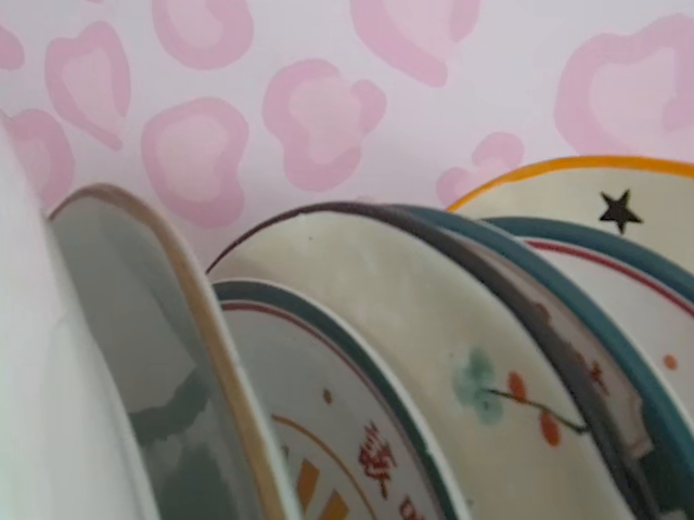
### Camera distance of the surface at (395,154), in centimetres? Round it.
40cm.

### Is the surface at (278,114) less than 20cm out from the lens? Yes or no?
No.

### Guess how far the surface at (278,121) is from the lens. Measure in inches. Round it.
16in.

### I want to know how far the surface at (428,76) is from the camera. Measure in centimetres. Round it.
39cm.

